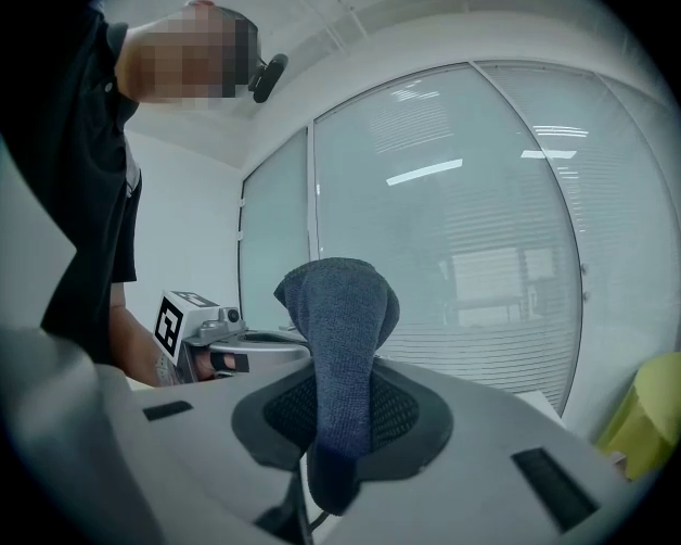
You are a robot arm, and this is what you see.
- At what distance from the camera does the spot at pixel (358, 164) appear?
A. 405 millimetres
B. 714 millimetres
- B.
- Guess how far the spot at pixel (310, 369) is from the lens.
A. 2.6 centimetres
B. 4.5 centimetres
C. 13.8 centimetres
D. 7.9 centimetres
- D.
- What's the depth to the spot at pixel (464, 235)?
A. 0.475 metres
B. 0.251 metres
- A.
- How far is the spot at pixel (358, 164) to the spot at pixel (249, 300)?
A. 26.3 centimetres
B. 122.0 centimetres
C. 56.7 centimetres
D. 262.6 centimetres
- B.
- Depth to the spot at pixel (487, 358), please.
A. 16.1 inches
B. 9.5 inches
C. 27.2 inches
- A.
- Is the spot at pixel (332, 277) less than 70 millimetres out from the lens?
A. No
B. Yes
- A.
